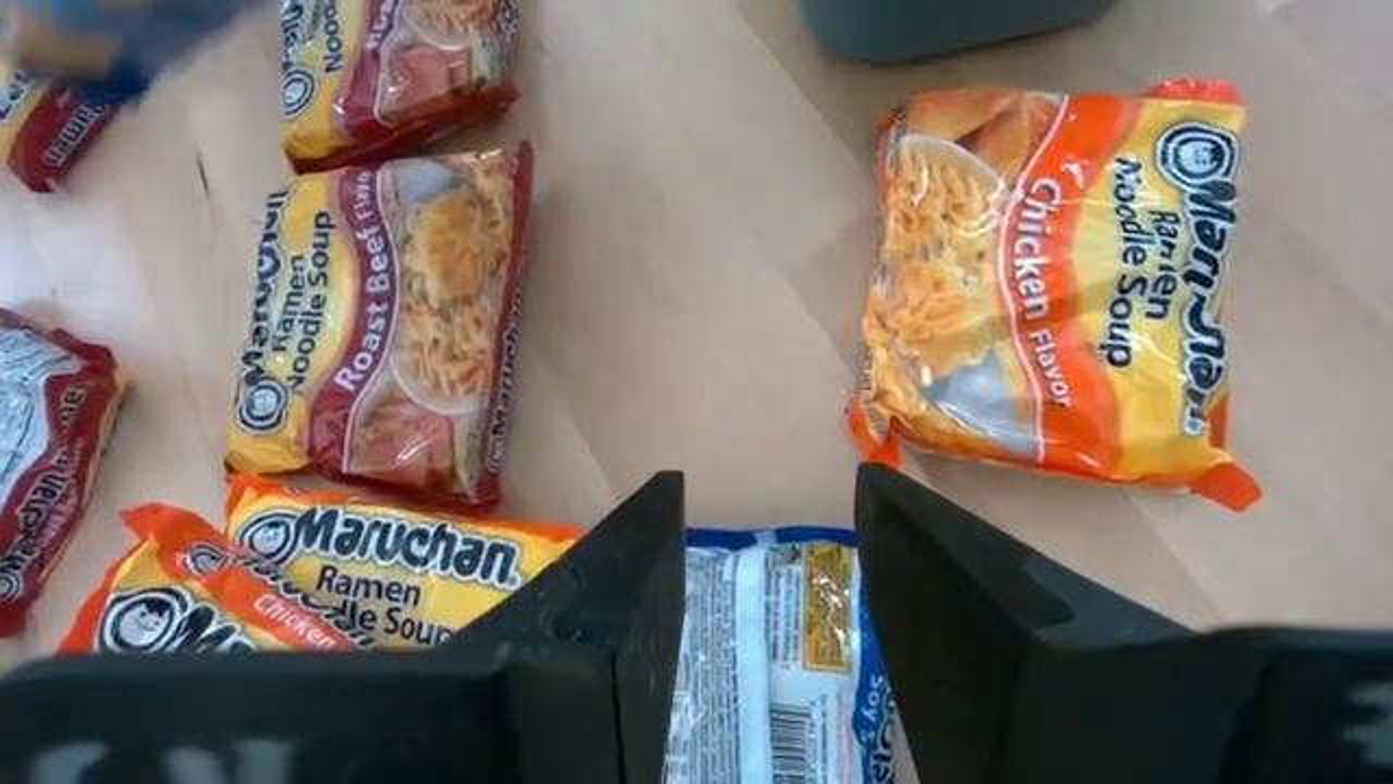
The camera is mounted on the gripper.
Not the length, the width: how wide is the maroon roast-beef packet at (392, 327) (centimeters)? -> Probably around 9.9 centimeters.
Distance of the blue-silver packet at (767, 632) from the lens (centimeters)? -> 20.1 centimeters from the camera.
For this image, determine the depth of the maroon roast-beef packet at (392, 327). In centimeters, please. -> I'd estimate 24.7 centimeters.
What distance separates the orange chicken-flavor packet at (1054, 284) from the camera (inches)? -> That's 8.0 inches.
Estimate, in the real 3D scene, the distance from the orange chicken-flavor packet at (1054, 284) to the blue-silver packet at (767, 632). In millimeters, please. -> Roughly 130 millimeters.
